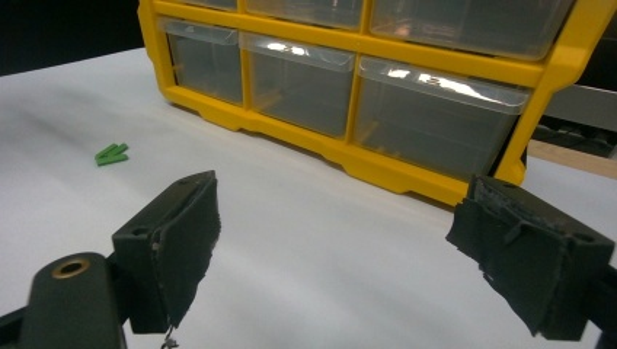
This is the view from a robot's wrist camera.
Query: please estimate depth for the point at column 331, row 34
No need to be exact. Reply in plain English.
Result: The camera is 0.25m from the point at column 331, row 34.
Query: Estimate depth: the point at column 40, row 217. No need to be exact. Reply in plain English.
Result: The camera is 0.23m from the point at column 40, row 217.
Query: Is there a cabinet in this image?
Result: yes
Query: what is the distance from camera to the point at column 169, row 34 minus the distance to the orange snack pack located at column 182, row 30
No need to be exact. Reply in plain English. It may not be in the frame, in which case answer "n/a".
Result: n/a
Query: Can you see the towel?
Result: no
